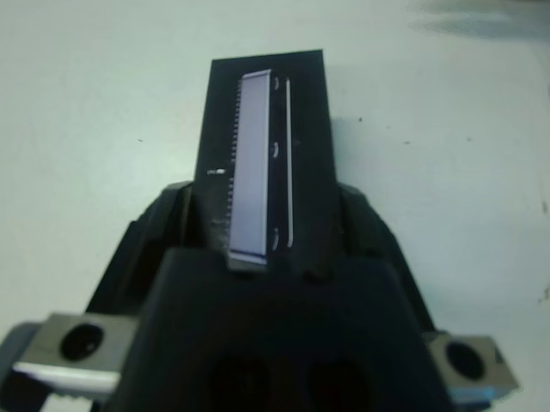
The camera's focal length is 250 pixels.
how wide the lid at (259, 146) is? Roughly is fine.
Around 0.06 m, I'd say.
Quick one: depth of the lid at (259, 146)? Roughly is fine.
Maybe 0.10 m.
